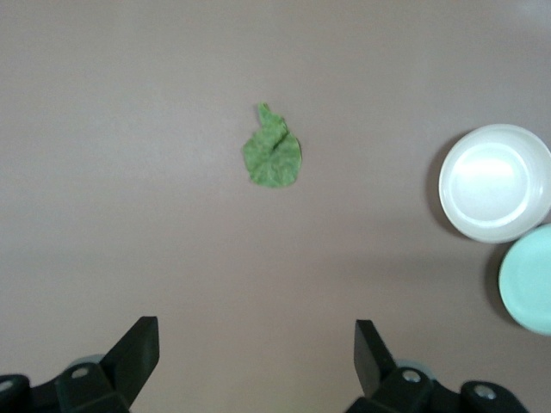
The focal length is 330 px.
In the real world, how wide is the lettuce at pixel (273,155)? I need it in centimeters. Approximately 10.1 cm.
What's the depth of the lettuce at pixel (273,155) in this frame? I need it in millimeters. That's 594 mm.
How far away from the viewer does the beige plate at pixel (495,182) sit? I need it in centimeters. Its depth is about 57.9 cm.
